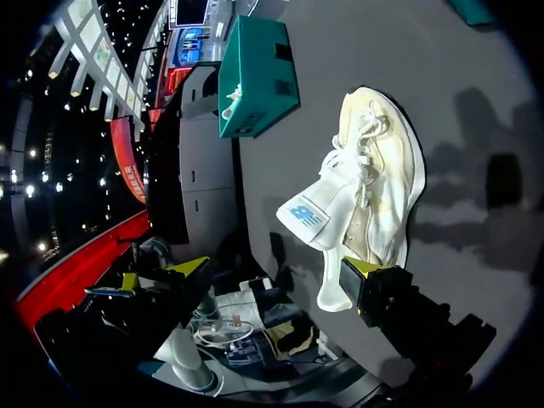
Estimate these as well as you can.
Which is more close to camera, the shoe located at [378, 170] or pixel [200, 162]?
Answer:
The shoe located at [378, 170]
Which is closer: pixel [146, 157], pixel [300, 301]?
Answer:
Pixel [300, 301]
Checking: how far is pixel [194, 229] from my camera right now?
Answer:
8 feet
Estimate the camera's range to pixel [159, 121].
Answer:
7 feet
Next: pixel [220, 238] or pixel [369, 102], which is closer to the camera?
Answer:
Pixel [369, 102]
If you stretched a string from the shoe located at [378, 170] straight to pixel [200, 162], how long would it be?
Answer:
8 feet
